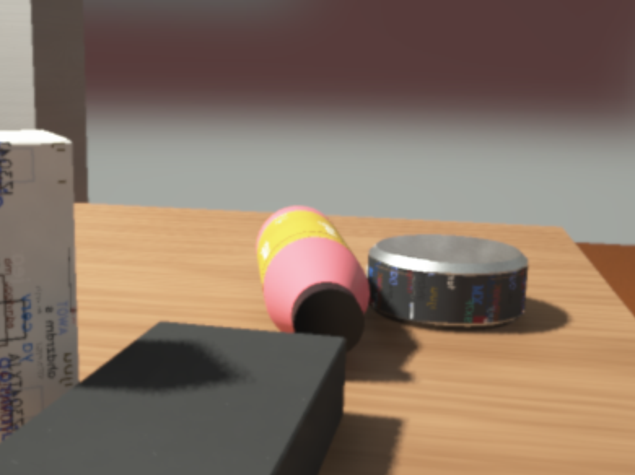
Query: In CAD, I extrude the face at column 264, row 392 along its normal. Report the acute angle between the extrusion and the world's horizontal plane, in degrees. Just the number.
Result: 90
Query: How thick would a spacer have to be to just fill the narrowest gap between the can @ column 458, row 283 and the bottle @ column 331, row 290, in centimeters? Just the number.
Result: 1.0
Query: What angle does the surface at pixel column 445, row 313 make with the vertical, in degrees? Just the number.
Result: 0
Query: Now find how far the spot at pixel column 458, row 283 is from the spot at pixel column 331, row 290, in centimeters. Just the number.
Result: 9.8
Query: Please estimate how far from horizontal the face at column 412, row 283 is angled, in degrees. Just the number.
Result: 90
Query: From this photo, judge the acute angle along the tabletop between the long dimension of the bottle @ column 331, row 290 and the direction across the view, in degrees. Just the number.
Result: 84
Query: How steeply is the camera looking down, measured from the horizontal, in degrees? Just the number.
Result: 11
